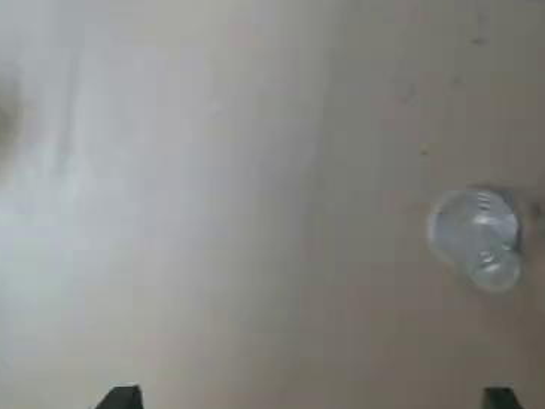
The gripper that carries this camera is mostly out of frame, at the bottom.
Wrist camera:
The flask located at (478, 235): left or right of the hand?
Right.
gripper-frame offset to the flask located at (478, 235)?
Right: 136mm, then down: 36mm, then forward: 416mm.
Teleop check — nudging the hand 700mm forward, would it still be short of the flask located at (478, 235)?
No.
